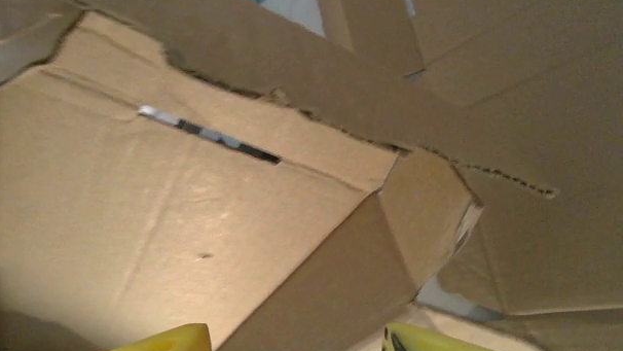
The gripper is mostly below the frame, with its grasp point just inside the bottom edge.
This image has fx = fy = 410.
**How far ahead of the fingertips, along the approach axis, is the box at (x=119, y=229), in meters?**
0.101

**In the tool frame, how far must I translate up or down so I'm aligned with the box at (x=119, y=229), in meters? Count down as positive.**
0.031

